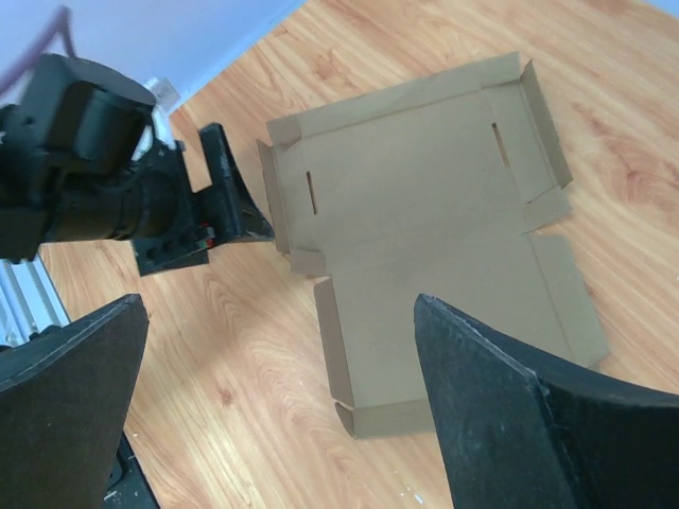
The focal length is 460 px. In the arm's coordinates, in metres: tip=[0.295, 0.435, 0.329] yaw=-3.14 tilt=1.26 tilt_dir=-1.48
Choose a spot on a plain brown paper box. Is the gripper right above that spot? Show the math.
Plain brown paper box: pixel (417, 174)
Spot straight below the gripper: (366, 385)
Error right in the image: about 0.067 m
Error up in the image: about 0.210 m
Image right, in the arm's axes = (cos(yaw), sin(yaw)) = (cos(-3.14), sin(-3.14)) = (-1.000, -0.002)
Image up, in the arm's axes = (-sin(yaw), cos(yaw)) = (0.002, -1.000)
Move = error right * image right + error up * image up = 0.067 * (-1.000, -0.002) + 0.210 * (0.002, -1.000) = (-0.067, -0.210) m
Target = tip + move = (0.295, 0.435) + (-0.067, -0.210) = (0.228, 0.225) m
Length of the move = sqrt((-0.067)^2 + (-0.210)^2) = 0.220 m
Lined up (within 0.02 m)? 0.220 >= 0.02, so no
